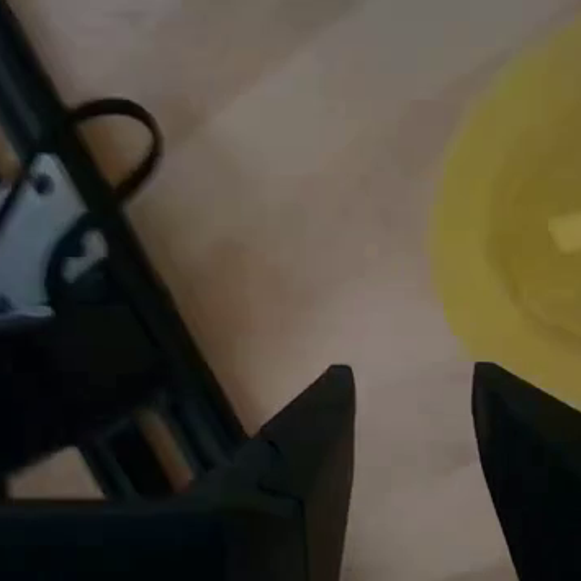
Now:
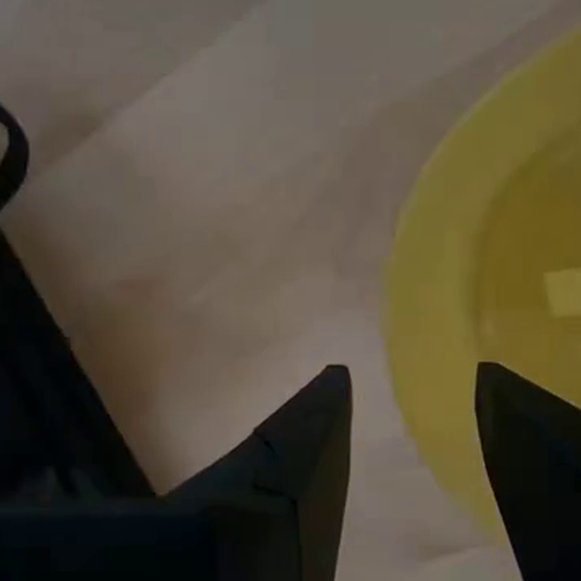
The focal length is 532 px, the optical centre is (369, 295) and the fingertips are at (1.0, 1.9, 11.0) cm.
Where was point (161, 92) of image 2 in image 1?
[251, 94]
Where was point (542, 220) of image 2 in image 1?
[547, 176]
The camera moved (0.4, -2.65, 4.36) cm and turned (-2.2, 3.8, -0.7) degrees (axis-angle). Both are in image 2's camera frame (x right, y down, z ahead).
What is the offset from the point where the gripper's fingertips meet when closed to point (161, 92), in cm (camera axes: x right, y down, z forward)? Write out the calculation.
Match in image 1: (251, 94)
Lens distortion: small
With the camera's turn undone = (251, 94) rotated by (2.2, -3.8, 0.7) degrees = (214, 65)
Parallax in x = 214 − 161 = 53 px
Pixels from centre = 214 − 369 = -155 px
Depth = (focal length × move right − pixels from centre × move ahead) / parallax = (532 × 0.4 − (-155) × 4.36) / 53 = (212.8 − (-675.8)) / 53 = 888.6 / 53 = 16.8 cm
Right of the camera = (x − centre x) × depth / focal length = (161 − 369) × 16.8 / 532 = -6.6 cm
Down from the camera = (y − centre y) × depth / focal length = (92 − 295) × 16.8 / 532 = -6.4 cm
From the fingertips = (right, down, depth) − fingertips = (-6.6, -6.4, 16.8) − (1.0, 1.9, 11.0) = (-7.6, -8.3, 5.8) cm
Between the fingers? no
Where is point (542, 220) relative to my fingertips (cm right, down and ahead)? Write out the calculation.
Match in image 1: (547, 176)
Lens distortion: small
With the camera's turn undone = (547, 176) rotated by (2.2, -3.8, 0.7) degrees = (512, 159)
Parallax in y = 159 − 220 = -61 px
Pixels from centre = 159 − 295 = -136 px
Depth = (focal length × move down − pixels from centre × move ahead) / parallax = (532 × (-2.65) − (-136) × 4.36) / (-61) = (-1409.8 − (-592.96)) / (-61) = -816.84 / (-61) = 13.4 cm
Right of the camera = (x − centre x) × depth / focal length = (542 − 369) × 13.4 / 532 = 4.4 cm
Down from the camera = (y − centre y) × depth / focal length = (220 − 295) × 13.4 / 532 = -1.9 cm
From the fingertips = (right, down, depth) − fingertips = (4.4, -1.9, 13.4) − (1.0, 1.9, 11.0) = (3.4, -3.8, 2.4) cm
Between the fingers? no
